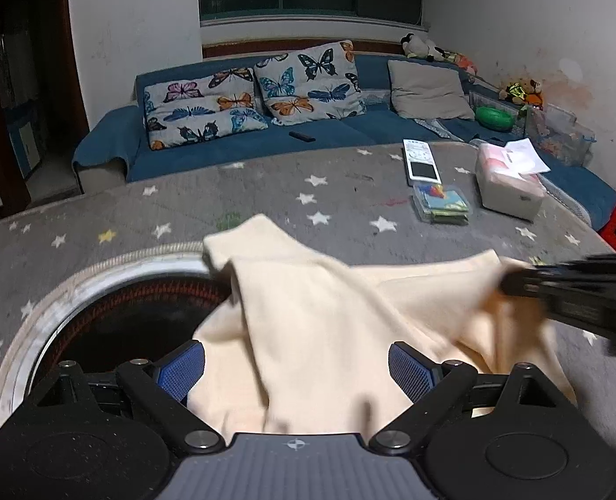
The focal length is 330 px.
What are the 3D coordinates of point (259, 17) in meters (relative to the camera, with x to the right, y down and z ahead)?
(-0.338, -1.721, 1.956)

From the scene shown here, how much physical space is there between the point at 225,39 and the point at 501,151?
7.144 feet

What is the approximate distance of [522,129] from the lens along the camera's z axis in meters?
1.688

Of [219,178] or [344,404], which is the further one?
[219,178]

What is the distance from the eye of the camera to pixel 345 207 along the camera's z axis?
1.249ft

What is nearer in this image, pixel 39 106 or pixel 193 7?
pixel 193 7

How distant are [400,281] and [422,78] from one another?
2.176 meters

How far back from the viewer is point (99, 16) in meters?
1.230

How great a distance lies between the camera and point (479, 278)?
203 millimetres

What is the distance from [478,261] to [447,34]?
2995 mm

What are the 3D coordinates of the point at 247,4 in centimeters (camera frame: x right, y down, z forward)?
(-45.7, -197.1, 203.8)

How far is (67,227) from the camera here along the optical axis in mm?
359

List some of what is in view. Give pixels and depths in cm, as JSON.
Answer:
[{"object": "dark round inset", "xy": [128, 308], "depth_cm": 25.9}, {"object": "blue sofa", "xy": [252, 150], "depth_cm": 136.0}, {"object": "grey star-printed table", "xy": [340, 194], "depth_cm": 40.6}]

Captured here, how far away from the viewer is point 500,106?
1815 millimetres

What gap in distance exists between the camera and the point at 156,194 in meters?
0.412

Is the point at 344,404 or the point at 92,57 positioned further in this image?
the point at 92,57

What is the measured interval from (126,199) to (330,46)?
1.757 metres

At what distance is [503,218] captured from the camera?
37.6 centimetres
